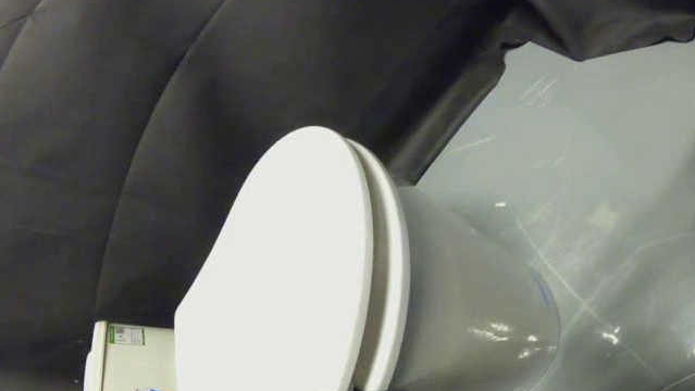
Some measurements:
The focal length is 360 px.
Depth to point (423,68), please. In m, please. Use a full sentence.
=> From the viewpoint of this photo, point (423,68) is 0.709m away.
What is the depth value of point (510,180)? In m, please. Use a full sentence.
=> Point (510,180) lies at roughly 0.552m from the camera.
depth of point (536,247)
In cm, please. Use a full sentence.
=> The camera sees point (536,247) at a depth of 47.0cm.
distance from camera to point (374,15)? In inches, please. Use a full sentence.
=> Seen from the camera, point (374,15) lies at a depth of 24.3in.
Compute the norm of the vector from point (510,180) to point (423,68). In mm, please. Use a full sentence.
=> Taking depth into account, point (510,180) and point (423,68) are 339mm apart.
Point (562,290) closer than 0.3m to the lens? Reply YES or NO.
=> NO
